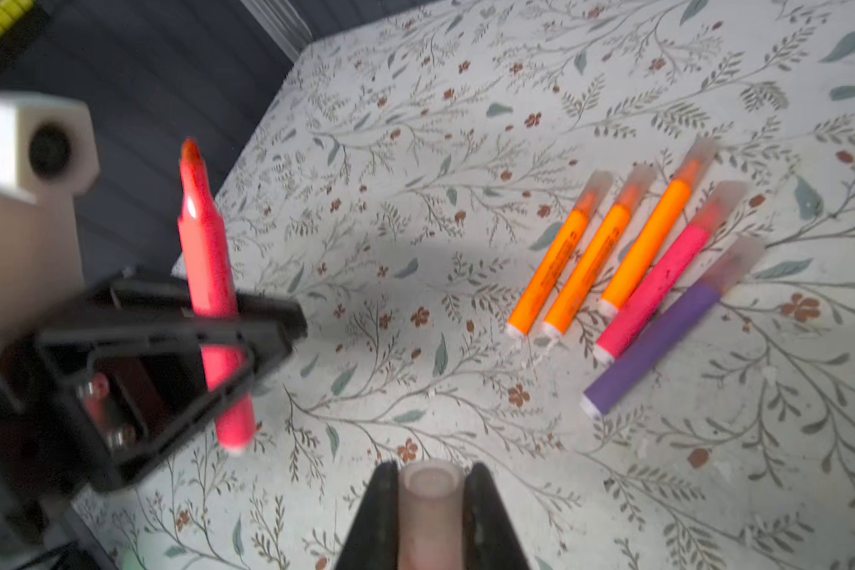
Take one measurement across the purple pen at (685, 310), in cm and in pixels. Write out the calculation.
Physical size ≈ 13.5 cm
Endpoints: (586, 411), (756, 238)
Size in pixels = √((756 − 586)² + (411 − 238)²) = 243 px
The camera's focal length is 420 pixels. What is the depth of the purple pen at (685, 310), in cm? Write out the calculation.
Distance = focal length × physical size ÷ size in pixels = 420 × 13.5 ÷ 243 = 23.3 cm
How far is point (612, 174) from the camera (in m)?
0.323
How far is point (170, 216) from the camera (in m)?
0.659
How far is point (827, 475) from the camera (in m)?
0.191
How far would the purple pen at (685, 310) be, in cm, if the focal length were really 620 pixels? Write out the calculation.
Distance = focal length × physical size ÷ size in pixels = 620 × 13.5 ÷ 243 = 34.4 cm
